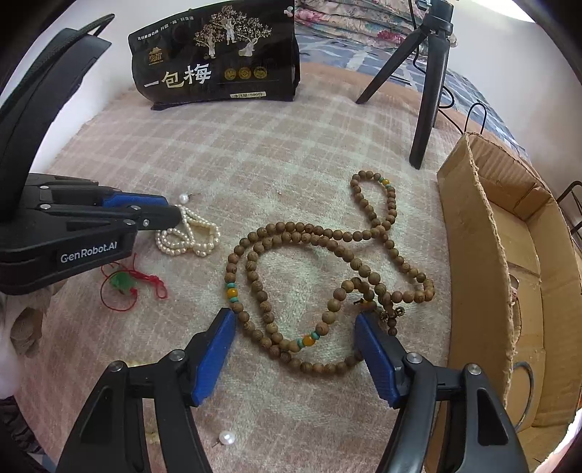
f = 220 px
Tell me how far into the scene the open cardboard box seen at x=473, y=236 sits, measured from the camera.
104 mm
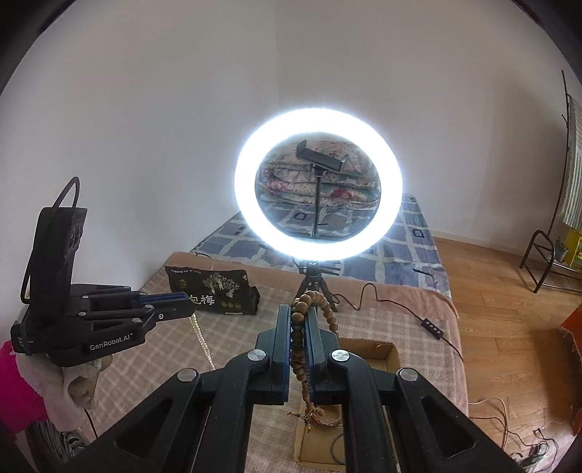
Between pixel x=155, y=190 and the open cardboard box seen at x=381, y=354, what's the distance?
826 mm
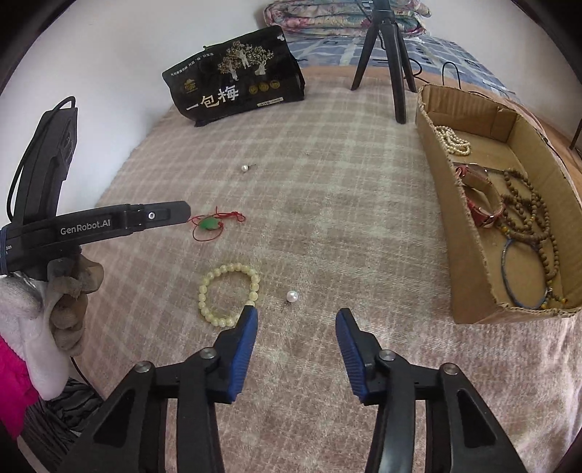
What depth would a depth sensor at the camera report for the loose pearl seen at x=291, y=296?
168 mm
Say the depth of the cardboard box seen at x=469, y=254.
103 mm
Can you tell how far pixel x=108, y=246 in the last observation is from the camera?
275 mm
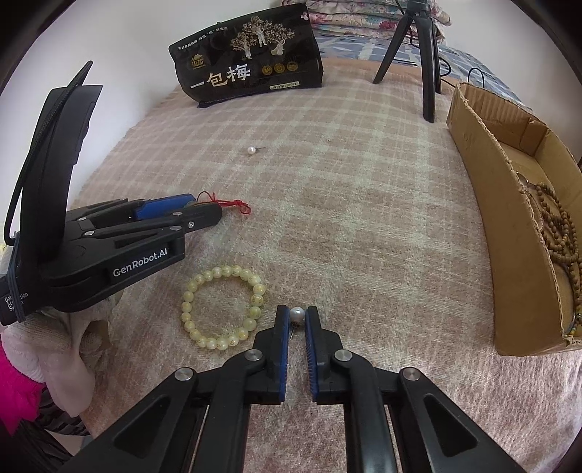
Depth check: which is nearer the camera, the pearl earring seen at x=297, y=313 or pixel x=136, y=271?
Pixel x=136, y=271
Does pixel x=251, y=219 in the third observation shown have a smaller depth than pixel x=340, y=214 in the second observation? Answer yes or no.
Yes
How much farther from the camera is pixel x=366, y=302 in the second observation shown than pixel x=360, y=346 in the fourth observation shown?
466 mm
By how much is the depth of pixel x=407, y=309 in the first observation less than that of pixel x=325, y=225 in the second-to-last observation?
68 mm
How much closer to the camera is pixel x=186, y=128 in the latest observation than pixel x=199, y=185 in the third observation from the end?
590 mm
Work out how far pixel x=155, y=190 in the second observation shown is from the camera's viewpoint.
645 mm
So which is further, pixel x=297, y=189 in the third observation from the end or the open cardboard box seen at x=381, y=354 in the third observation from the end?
Pixel x=297, y=189 in the third observation from the end
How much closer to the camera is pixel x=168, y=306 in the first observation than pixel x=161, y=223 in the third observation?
27 mm
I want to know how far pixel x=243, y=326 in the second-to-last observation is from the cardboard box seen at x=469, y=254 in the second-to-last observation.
132 mm
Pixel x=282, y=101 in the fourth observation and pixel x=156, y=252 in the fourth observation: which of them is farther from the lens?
Pixel x=282, y=101 in the fourth observation
